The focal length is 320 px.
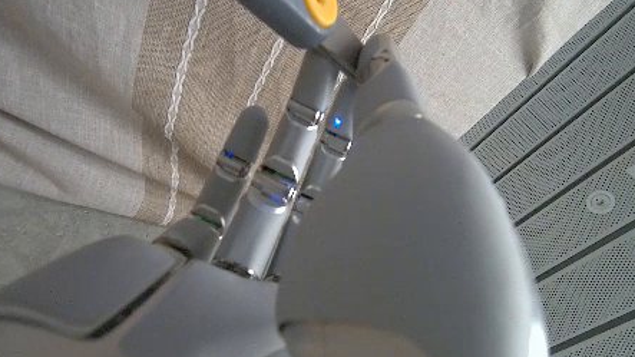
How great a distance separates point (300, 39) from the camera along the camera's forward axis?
0.101m

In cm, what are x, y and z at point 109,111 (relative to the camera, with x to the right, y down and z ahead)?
(-32.3, -9.5, 52.3)

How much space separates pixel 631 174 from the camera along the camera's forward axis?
0.943 metres

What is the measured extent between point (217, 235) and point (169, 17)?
0.404 meters

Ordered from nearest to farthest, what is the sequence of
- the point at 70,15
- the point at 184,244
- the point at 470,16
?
the point at 184,244, the point at 70,15, the point at 470,16

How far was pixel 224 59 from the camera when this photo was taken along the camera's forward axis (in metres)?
0.480

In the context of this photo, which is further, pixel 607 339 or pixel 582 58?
pixel 582 58

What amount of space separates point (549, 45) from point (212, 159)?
1.958 feet

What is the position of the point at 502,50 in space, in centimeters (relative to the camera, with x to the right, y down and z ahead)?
(31.3, -19.7, 54.1)

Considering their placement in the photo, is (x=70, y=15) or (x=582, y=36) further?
(x=582, y=36)

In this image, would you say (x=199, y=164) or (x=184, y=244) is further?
(x=199, y=164)

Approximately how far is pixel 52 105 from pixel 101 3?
0.182 m

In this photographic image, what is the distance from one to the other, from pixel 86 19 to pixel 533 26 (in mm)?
628

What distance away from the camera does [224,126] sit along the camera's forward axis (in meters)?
0.547

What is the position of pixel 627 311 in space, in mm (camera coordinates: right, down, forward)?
(903, 359, 861)

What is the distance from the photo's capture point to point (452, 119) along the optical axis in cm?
62.3

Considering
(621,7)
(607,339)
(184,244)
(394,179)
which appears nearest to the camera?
(394,179)

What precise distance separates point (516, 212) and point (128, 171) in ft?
4.069

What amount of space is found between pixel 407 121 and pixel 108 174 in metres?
0.620

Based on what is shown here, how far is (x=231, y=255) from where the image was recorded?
0.105 metres

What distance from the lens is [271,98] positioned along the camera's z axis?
0.533 metres

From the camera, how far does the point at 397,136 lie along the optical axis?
0.068m

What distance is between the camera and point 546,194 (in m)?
1.104
